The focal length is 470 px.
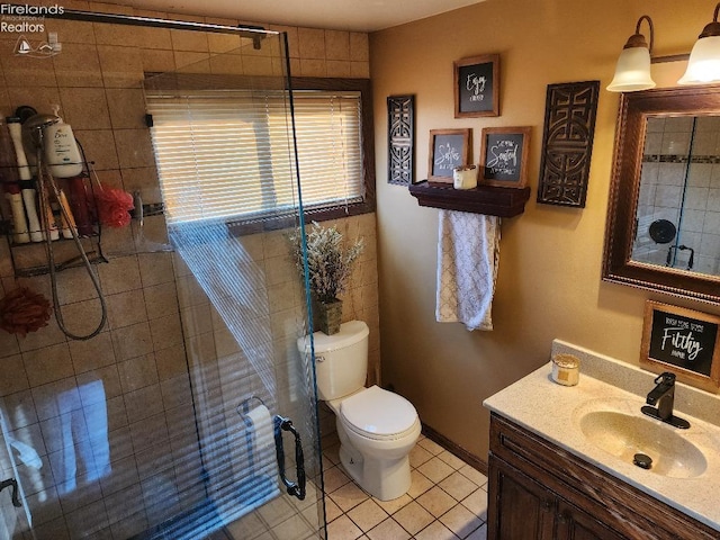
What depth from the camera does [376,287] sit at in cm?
316

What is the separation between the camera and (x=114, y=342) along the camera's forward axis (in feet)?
6.89

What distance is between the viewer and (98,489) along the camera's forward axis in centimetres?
216

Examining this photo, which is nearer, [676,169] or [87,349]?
[676,169]

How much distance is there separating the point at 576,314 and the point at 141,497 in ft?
7.36

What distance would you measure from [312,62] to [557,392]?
2070mm

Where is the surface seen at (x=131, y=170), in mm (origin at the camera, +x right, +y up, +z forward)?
(-983, 428, 2008)

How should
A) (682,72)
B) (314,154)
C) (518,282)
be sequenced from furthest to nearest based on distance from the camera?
1. (314,154)
2. (518,282)
3. (682,72)

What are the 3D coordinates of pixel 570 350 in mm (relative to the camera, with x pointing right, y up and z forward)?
(961, -366, 2129)

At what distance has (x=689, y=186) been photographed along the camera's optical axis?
1667mm

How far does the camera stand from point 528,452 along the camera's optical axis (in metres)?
1.81

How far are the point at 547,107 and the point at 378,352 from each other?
1.94 m

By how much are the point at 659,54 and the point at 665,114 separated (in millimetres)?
208

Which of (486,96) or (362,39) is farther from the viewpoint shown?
(362,39)

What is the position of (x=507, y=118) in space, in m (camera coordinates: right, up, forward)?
(0.69, 0.71, 2.19)

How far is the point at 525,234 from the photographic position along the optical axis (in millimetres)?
2225

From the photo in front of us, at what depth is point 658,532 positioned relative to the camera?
1455mm

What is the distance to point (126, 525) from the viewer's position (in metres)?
2.26

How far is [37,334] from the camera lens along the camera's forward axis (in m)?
1.90

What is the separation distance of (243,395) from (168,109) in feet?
4.18

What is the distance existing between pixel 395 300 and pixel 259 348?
4.13 feet

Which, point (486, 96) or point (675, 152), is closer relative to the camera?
point (675, 152)

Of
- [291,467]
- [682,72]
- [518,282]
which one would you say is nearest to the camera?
[682,72]
